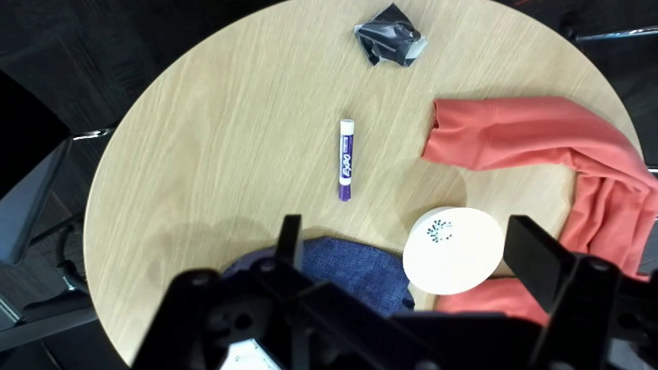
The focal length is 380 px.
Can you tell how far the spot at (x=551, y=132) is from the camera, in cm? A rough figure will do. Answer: About 51 centimeters.
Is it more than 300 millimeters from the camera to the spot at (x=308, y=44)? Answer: Yep.
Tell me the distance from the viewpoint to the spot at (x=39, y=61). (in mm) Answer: Maybe 1094 millimeters.
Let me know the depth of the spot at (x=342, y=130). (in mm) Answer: 503 millimeters from the camera.
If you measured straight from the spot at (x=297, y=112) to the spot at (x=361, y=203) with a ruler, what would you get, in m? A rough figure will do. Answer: Approximately 0.17 meters.
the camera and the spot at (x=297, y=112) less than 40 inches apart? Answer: Yep.
